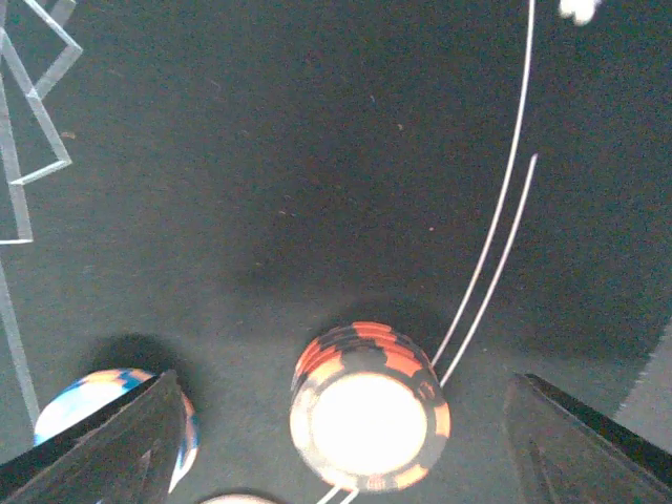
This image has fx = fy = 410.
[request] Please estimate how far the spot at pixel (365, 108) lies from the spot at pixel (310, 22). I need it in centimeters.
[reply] About 2.4cm.
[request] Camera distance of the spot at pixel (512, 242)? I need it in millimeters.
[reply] About 105mm.
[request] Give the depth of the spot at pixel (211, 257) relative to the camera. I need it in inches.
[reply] About 4.4in.
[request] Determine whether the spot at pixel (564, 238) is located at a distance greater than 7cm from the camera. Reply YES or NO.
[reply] YES.
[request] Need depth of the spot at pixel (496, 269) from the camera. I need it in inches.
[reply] About 4.2in.
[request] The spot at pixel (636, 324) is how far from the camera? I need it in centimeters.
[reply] About 10.7cm.
